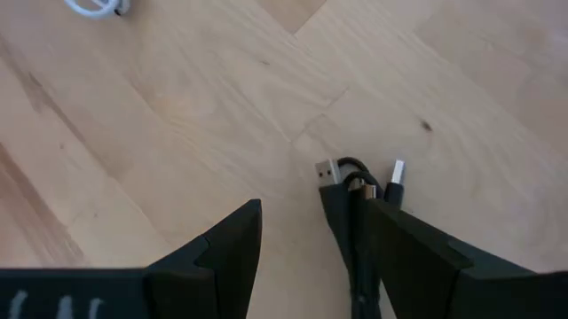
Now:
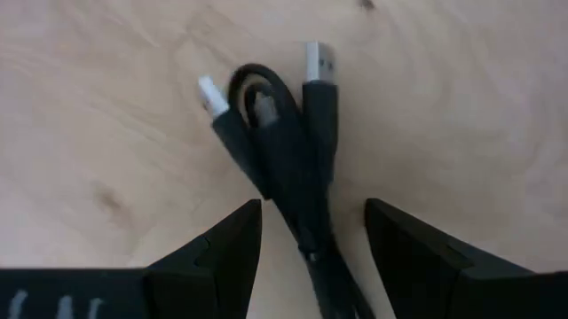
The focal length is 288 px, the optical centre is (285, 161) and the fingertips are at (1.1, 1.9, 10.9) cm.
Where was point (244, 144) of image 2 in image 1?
[344, 214]
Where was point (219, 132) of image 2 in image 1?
[322, 196]
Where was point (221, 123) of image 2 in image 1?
[327, 190]
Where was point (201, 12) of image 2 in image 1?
[317, 118]
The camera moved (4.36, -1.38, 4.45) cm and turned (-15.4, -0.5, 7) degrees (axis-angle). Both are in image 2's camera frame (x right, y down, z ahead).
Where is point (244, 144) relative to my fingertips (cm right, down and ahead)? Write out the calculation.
Same point in image 1: (344, 214)
Lens distortion: small
With the camera's turn undone = (344, 214) rotated by (15.4, 0.5, -7) degrees = (347, 128)
Shift in x = 347 - 244 = 103 px
Pixels from centre = 347 - 285 = 62 px
Depth = (focal length × move right - pixels from centre × move ahead) / shift = (288 × 4.36 - 62 × 4.45) / 103 = (1255.68 - 275.9) / 103 = 979.78 / 103 = 9.5 cm
Right of the camera = (x - centre x) × depth / focal length = (244 - 285) × 9.5 / 288 = -1.4 cm
Down from the camera = (y - centre y) × depth / focal length = (144 - 161) × 9.5 / 288 = -0.6 cm
Offset = (right, down, depth) - fingertips = (-1.4, -0.6, 9.5) - (1.1, 1.9, 10.9) = (-2.5, -2.5, -1.4) cm
Between the fingers? no
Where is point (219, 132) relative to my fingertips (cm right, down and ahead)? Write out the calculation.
Same point in image 1: (322, 196)
Lens distortion: small
With the camera's turn undone = (322, 196) rotated by (15.4, 0.5, -7) degrees = (324, 113)
Shift in x = 324 - 219 = 105 px
Pixels from centre = 324 - 285 = 39 px
Depth = (focal length × move right - pixels from centre × move ahead) / shift = (288 × 4.36 - 39 × 4.45) / 105 = (1255.68 - 173.55) / 105 = 1082.13 / 105 = 10.3 cm
Right of the camera = (x - centre x) × depth / focal length = (219 - 285) × 10.3 / 288 = -2.4 cm
Down from the camera = (y - centre y) × depth / focal length = (132 - 161) × 10.3 / 288 = -1.0 cm
Offset = (right, down, depth) - fingertips = (-2.4, -1.0, 10.3) - (1.1, 1.9, 10.9) = (-3.5, -2.9, -0.6) cm
Between the fingers? no
